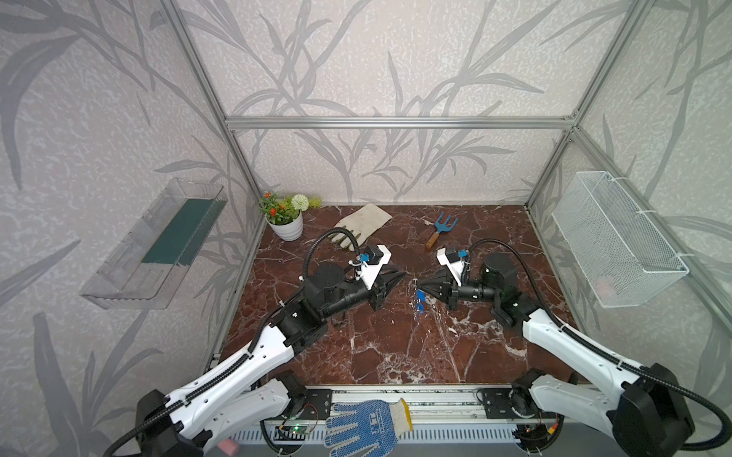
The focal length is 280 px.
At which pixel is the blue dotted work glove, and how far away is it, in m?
(381, 418), 0.725 m
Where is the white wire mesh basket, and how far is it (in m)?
(627, 259), 0.640 m
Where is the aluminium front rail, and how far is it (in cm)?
(441, 417), 74.1 cm
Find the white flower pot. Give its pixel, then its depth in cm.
(291, 231), 105.9 cm
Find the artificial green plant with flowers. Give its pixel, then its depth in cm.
(283, 209), 99.7 cm
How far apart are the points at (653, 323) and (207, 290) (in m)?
1.27
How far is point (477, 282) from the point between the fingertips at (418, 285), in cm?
14.4
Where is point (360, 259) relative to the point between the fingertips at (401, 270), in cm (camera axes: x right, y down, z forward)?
-8.4, -3.9, -12.0
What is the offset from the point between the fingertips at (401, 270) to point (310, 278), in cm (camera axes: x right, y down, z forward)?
-17.2, -0.9, -15.3
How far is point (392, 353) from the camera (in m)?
0.84
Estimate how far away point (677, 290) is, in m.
0.66
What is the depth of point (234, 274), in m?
1.06
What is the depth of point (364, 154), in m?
1.10
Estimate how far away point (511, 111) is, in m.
0.97
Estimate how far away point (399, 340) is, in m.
0.87
